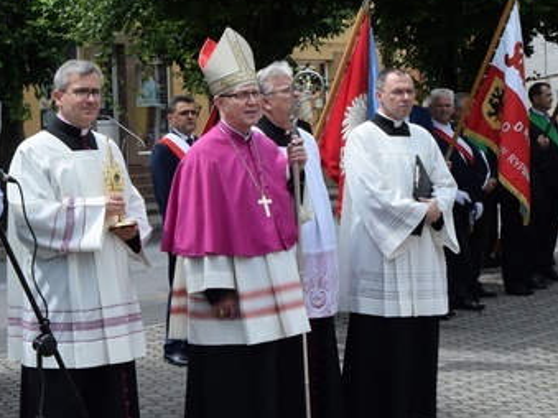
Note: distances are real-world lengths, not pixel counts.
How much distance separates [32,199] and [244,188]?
114 centimetres

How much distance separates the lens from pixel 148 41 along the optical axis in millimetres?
16665

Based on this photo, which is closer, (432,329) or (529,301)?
(432,329)

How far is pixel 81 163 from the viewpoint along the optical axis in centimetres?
697

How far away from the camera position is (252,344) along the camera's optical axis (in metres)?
7.29

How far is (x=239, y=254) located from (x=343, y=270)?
6.16 ft

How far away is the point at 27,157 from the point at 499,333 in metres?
6.99

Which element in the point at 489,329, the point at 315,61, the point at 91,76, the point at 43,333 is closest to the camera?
the point at 43,333

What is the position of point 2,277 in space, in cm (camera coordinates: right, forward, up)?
(-361, 1882, -90)

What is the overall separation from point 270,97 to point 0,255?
556 inches

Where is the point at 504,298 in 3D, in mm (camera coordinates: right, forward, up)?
(2344, 15375, -932)

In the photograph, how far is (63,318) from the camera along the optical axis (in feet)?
22.4

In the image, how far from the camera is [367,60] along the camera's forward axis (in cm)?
1132

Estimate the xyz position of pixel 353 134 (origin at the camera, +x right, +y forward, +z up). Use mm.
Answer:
(456, 9019, 464)

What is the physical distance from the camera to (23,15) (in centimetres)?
2520

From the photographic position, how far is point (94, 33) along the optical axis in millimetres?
16758

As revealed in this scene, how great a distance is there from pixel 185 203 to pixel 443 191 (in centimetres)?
214

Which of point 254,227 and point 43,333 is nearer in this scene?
point 43,333

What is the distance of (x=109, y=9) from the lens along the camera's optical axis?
1534 centimetres

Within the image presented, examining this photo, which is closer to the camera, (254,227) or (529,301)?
(254,227)

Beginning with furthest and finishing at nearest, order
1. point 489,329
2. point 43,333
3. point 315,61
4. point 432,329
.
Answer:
point 315,61 → point 489,329 → point 432,329 → point 43,333

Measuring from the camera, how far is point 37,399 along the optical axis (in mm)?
6639

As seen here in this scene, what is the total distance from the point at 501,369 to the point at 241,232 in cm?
448
